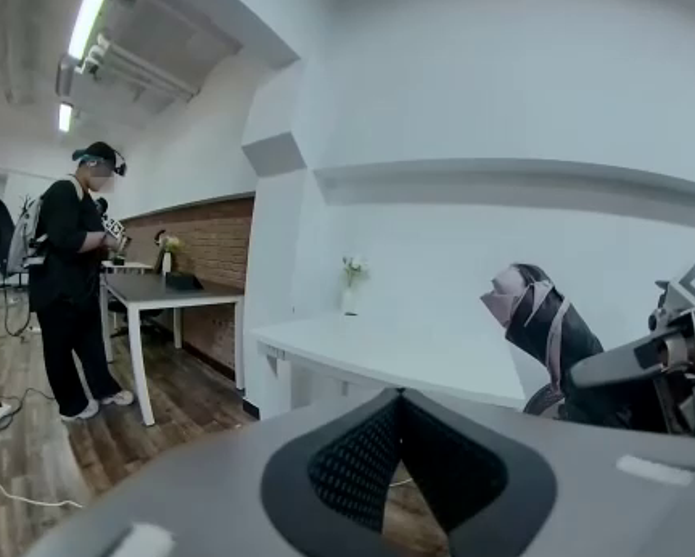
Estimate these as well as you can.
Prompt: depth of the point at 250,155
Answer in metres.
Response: 1.31

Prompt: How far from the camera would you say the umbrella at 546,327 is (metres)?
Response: 0.18

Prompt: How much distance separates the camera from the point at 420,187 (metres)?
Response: 1.08

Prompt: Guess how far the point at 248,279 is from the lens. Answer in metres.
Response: 1.45

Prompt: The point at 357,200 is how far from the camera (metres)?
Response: 1.26

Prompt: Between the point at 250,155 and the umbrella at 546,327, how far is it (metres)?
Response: 1.56

